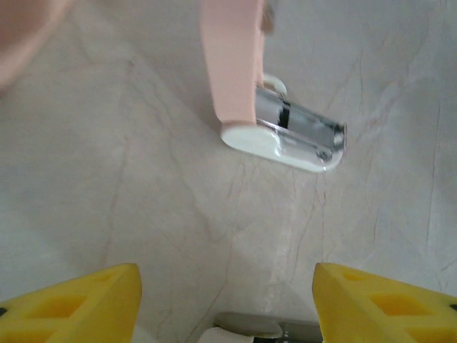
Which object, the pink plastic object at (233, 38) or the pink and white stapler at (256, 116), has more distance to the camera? pink and white stapler
